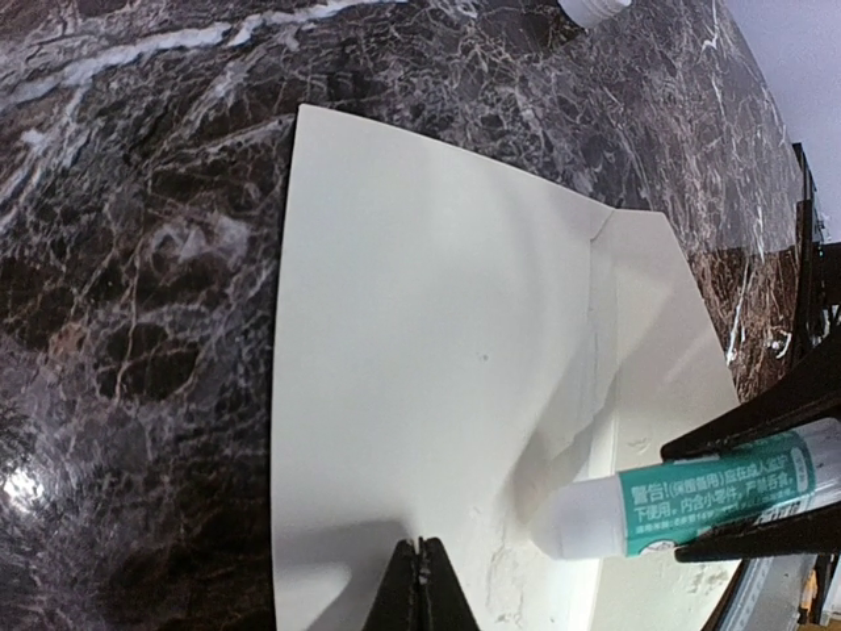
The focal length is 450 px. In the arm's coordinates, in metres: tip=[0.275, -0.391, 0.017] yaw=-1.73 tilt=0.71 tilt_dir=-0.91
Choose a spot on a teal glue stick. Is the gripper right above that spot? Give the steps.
Teal glue stick: at (635, 512)
Where the gripper would land: (410, 549)
Offset right in the picture: about 0.040 m
Offset up in the picture: about 0.008 m
Picture right, in the arm's axes = (cos(yaw), sin(yaw)) = (cos(-1.73), sin(-1.73)) = (-0.159, -0.987)
Picture up, in the arm's axes = (-sin(yaw), cos(yaw)) = (0.987, -0.159)
Move = offset right * picture right + offset up * picture up = 0.040 * (-0.159, -0.987) + 0.008 * (0.987, -0.159) = (0.002, -0.041) m
Target = tip + move = (0.275, -0.391) + (0.002, -0.041) = (0.277, -0.432) m
Distance to move = sqrt(0.002^2 + (-0.041)^2) = 0.041 m
Lined up (within 0.02 m)? 0.041 >= 0.02, so no
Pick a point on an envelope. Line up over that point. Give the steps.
Envelope: at (494, 338)
Where the gripper would land: (410, 549)
Offset right in the picture: about 0.024 m
Offset up in the picture: about 0.050 m
Picture right, in the arm's axes = (cos(yaw), sin(yaw)) = (cos(-1.73), sin(-1.73)) = (-0.159, -0.987)
Picture up, in the arm's axes = (-sin(yaw), cos(yaw)) = (0.987, -0.159)
Move = offset right * picture right + offset up * picture up = 0.024 * (-0.159, -0.987) + 0.050 * (0.987, -0.159) = (0.046, -0.032) m
Target = tip + move = (0.275, -0.391) + (0.046, -0.032) = (0.321, -0.423) m
Distance to move = sqrt(0.046^2 + (-0.032)^2) = 0.056 m
Lined up before moving (within 0.02 m)? 0.056 >= 0.02, so no
